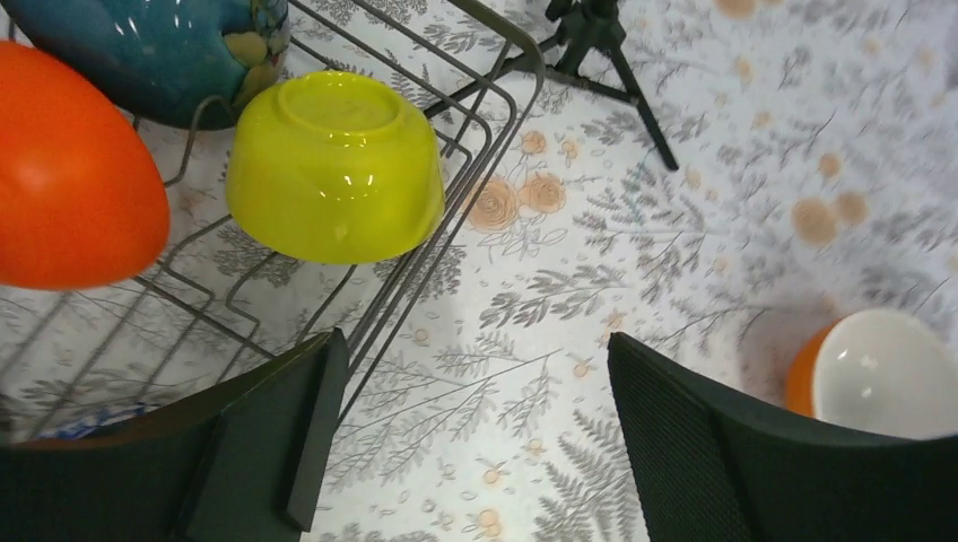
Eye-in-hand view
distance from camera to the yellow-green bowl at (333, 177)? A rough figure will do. approx. 210 millimeters
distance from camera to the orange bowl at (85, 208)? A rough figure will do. approx. 192 millimeters
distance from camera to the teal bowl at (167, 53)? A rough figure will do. approx. 202 millimeters
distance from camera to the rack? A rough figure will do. approx. 284 millimeters
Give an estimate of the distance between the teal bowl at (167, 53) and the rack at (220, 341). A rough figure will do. approx. 157 millimeters
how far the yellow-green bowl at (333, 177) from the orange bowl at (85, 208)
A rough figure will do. approx. 97 millimeters
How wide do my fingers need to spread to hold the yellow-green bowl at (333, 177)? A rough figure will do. approx. 98 millimeters
